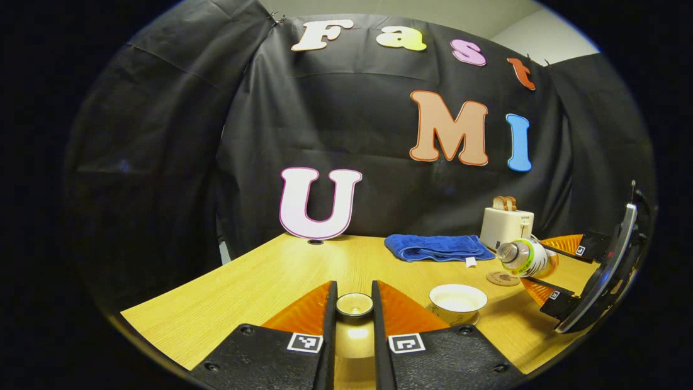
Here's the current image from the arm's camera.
The table at (250, 285) has a depth from the camera of 302 millimeters.
The picture puts the surface at (444, 118) at a depth of 659 millimeters.
Between the surface at (241, 311) and the surface at (274, 158), the one that comes first in depth is the surface at (241, 311).
The depth of the surface at (271, 108) is 692 millimeters.
The distance of the table at (250, 285) from the surface at (241, 311) is about 91 millimeters.
As far as I can tell, the surface at (298, 226) is 687 millimeters from the camera.
